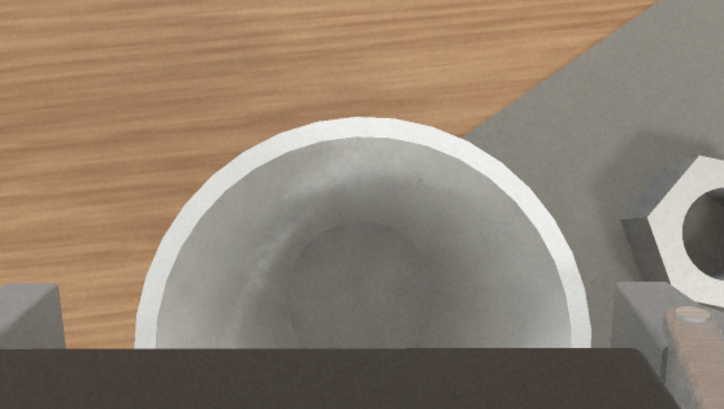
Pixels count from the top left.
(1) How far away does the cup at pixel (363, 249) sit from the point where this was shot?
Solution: Somewhere near 21.1 cm.
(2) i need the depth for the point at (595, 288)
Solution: 21.5 cm or so.
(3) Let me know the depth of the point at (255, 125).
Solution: Roughly 21.8 cm.
